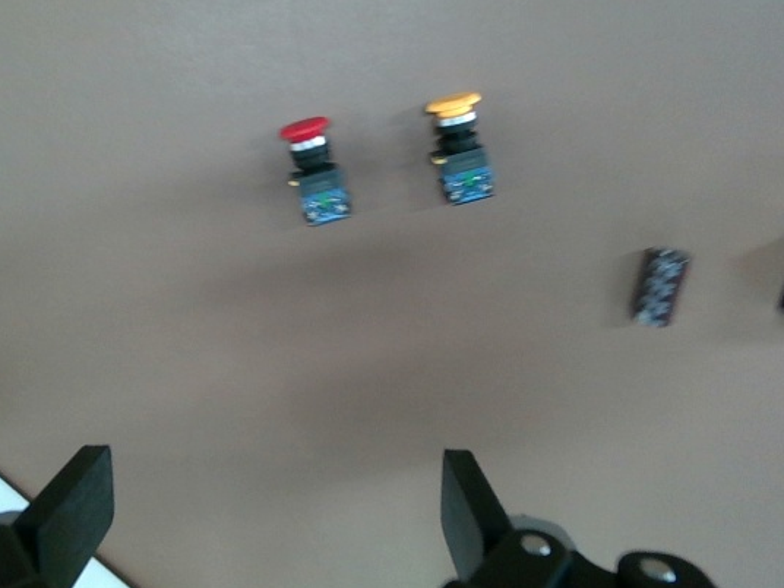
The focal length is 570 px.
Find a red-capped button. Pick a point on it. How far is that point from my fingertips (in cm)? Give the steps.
Where the fingertips would meet: at (282, 464), depth ≈ 16.4 cm
Red-capped button: at (304, 130), depth ≈ 41.8 cm
Forward = object depth - fingertip depth = 41.8 - 16.4 = 25.4 cm
Right of the fingertips ≈ 0.0 cm
Down from the fingertips ≈ -15.4 cm
Total distance = √(forward² + right² + down²) = √(25.4² + 0.0² + (-15.4)²) = 29.7 cm
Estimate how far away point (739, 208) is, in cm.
46.9
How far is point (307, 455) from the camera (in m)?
0.54
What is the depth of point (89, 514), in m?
0.14
